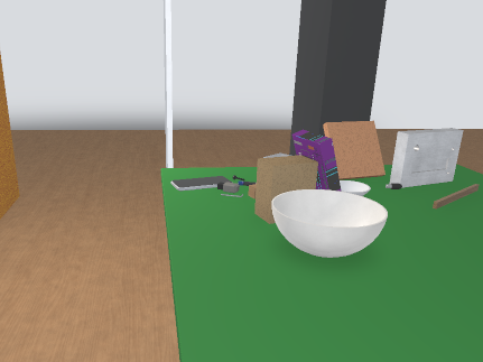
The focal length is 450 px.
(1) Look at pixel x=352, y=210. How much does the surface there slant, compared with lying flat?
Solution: 67°.
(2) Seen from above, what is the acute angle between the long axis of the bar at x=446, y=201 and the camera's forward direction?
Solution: 46°.
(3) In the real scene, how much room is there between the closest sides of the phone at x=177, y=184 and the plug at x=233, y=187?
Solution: 0.011m.
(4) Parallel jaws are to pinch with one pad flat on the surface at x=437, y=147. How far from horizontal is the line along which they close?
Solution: 0°.
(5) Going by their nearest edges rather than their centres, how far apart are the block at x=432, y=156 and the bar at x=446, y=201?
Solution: 0.075m.
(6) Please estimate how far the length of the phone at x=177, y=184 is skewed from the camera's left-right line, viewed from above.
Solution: 25°.
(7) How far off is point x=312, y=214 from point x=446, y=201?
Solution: 0.379m.
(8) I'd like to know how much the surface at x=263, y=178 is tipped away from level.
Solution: 90°.
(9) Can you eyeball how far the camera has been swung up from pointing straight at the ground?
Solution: 74°.
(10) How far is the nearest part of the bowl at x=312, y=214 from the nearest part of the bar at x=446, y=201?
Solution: 0.274m.
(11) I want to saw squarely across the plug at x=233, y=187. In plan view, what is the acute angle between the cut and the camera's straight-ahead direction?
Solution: 21°.
